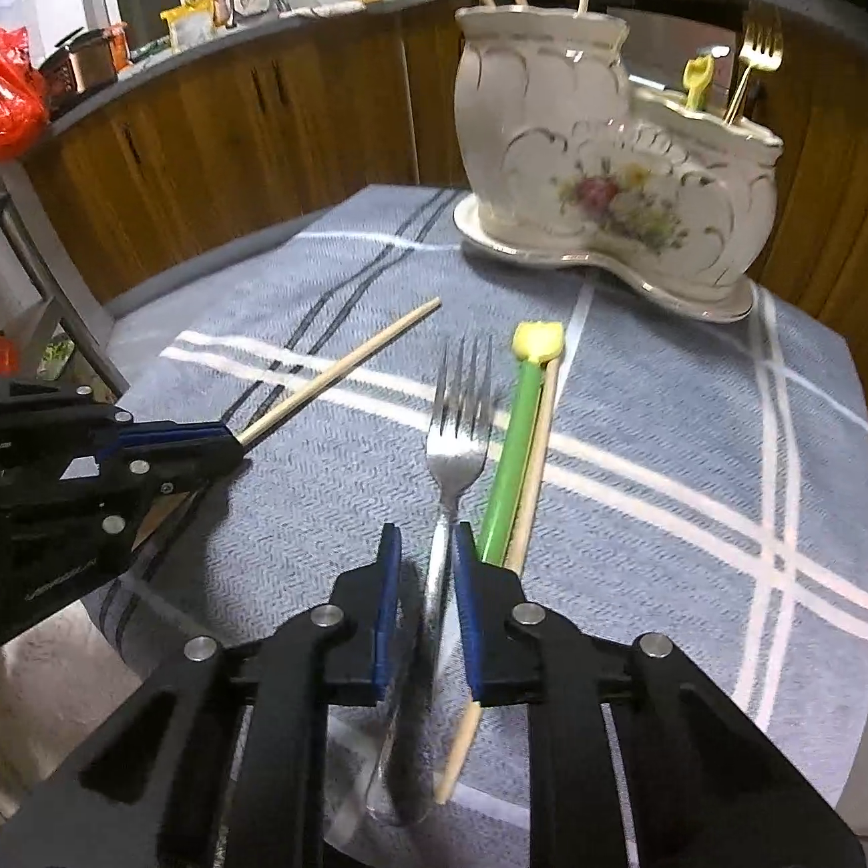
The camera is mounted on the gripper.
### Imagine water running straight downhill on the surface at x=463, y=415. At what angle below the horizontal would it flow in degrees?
2

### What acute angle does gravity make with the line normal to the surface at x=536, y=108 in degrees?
83

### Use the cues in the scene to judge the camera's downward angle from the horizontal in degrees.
56

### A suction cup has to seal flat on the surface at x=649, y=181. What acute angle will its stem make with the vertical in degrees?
85

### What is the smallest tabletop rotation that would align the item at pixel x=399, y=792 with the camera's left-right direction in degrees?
82

